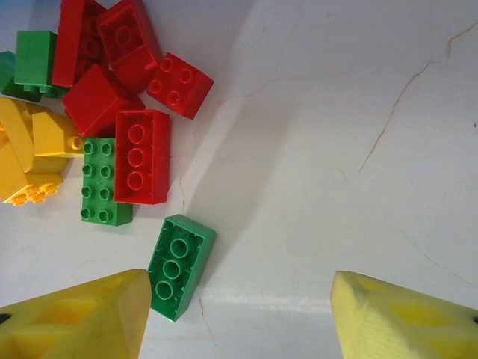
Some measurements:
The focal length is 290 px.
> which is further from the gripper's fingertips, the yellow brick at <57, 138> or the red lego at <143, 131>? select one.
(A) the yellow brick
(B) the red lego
A
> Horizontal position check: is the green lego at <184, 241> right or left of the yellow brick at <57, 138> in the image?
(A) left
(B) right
B
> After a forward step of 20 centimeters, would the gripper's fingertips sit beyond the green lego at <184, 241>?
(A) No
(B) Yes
B
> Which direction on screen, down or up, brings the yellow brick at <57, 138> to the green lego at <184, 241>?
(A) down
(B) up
A
